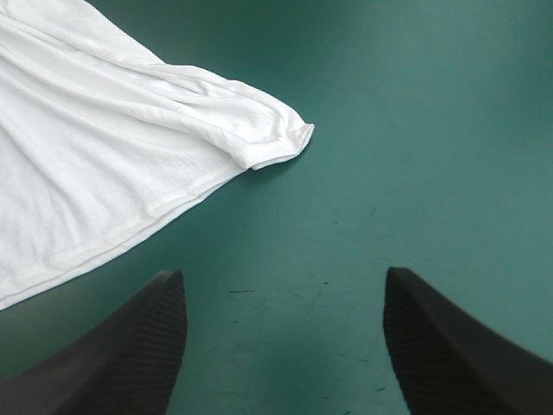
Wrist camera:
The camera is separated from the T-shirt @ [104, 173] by forty-two centimetres.
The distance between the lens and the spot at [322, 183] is forty-one centimetres.
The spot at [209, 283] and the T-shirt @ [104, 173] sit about fifteen centimetres from each other.
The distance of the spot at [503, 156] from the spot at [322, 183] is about eighteen centimetres.
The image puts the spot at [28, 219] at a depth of forty-one centimetres.
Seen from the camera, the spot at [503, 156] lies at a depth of forty-one centimetres.
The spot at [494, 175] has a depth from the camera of forty-one centimetres.
